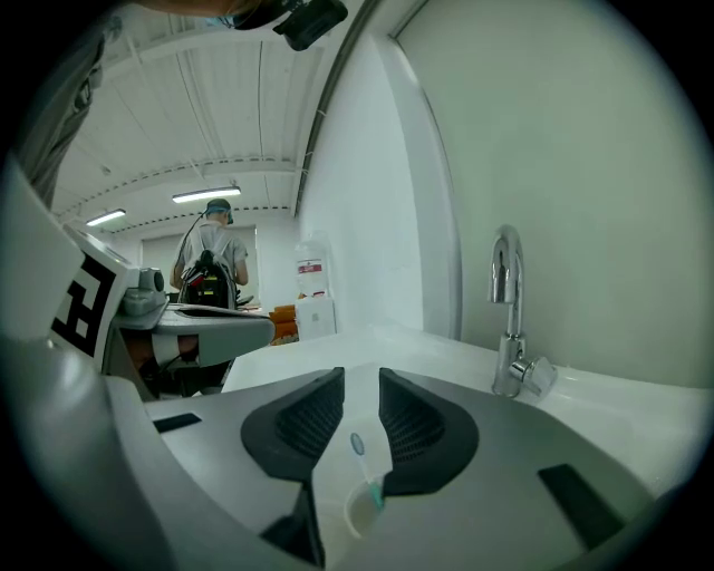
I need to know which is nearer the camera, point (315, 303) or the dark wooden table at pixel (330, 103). no dark wooden table in this image
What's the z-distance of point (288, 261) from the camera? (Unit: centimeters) 411.3
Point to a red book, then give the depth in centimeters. no red book in view
